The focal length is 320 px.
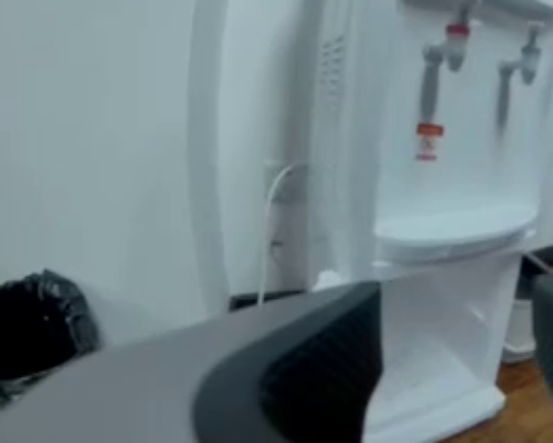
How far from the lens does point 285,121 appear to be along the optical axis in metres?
0.670

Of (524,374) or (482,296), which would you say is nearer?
(482,296)

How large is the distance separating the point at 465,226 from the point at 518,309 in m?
0.373

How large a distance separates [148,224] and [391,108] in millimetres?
381

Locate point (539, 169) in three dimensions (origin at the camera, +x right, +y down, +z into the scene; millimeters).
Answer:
(332, -50, 313)

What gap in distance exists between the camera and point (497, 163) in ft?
1.067

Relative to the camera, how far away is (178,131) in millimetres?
454

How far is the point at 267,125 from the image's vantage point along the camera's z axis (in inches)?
26.56

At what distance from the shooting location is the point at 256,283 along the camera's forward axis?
811 millimetres

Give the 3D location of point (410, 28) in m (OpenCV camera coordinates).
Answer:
(0.119, -0.190, 0.256)

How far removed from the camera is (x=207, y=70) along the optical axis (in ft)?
1.724

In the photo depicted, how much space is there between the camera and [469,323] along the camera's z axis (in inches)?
17.72

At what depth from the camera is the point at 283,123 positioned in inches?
26.44

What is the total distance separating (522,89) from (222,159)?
58.6 cm

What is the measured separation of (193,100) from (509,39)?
441 mm

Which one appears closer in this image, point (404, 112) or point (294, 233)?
point (404, 112)

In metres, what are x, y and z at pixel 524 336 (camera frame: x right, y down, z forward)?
(0.480, 0.286, 0.546)

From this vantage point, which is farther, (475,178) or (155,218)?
(155,218)

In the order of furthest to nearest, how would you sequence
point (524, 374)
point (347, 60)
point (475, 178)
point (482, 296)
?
point (524, 374) → point (482, 296) → point (475, 178) → point (347, 60)

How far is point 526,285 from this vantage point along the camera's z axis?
0.633 m

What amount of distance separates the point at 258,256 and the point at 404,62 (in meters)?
0.585

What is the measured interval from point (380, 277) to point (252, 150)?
1.459 feet

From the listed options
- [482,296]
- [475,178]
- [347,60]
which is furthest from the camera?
[482,296]
